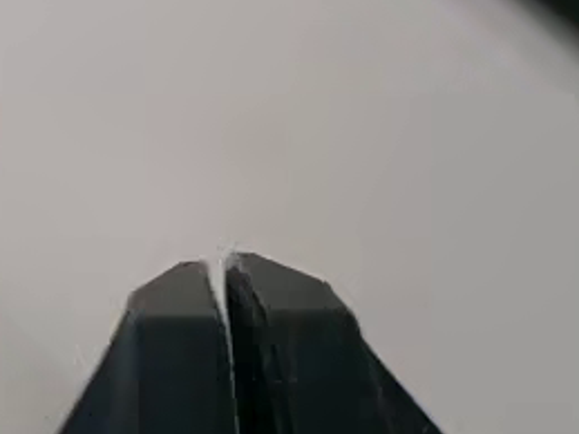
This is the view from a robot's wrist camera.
camera range to pixel (x=542, y=101): 7 inches.
nearest pick (pixel (x=571, y=86), pixel (x=10, y=298)): Pixel (x=10, y=298).
pixel (x=555, y=63) distance to camera: 8 inches.
shallower of pixel (x=195, y=359) and pixel (x=566, y=106): Pixel (x=195, y=359).
pixel (x=566, y=106) to pixel (x=233, y=280) straight line: 5 inches.
pixel (x=233, y=280) z distance from camera: 3 inches.
real distance pixel (x=195, y=359) to pixel (x=542, y=101): 5 inches.
